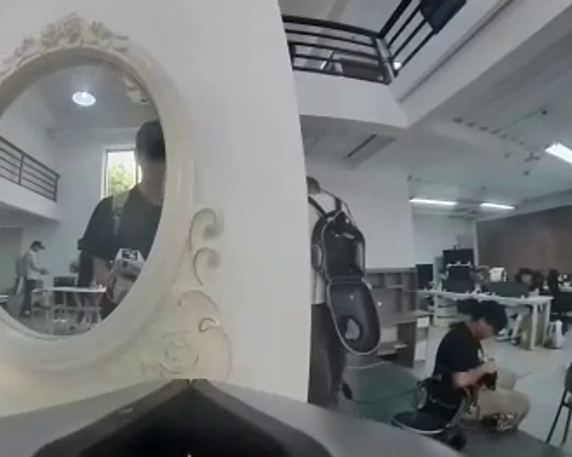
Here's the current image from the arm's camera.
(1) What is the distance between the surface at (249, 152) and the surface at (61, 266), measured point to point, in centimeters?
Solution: About 39.0 cm.
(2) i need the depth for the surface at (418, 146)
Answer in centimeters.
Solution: The depth is 311.7 cm.
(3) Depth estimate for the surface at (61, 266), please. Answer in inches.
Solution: The camera is 12.9 in from the surface at (61, 266).
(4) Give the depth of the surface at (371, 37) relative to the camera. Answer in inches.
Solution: Depth: 115.2 in.
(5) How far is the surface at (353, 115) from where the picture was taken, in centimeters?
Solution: I'd estimate 244.7 cm.
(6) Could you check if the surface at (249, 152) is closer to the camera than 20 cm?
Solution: nope
